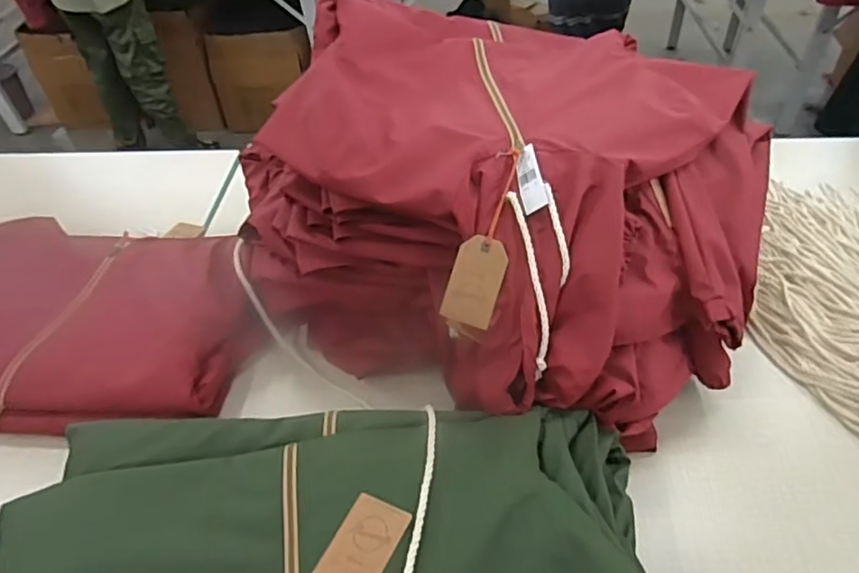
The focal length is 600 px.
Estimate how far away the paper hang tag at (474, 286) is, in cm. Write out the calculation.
Edges: (488, 236), (458, 335)
Actual size ≈ 11.8 cm
Apparent size = √((488 - 458)² + (335 - 236)²) = 103 px
Distance = focal length × actual size / apparent size = 600 × 11.8 / 103 = 68.7 cm
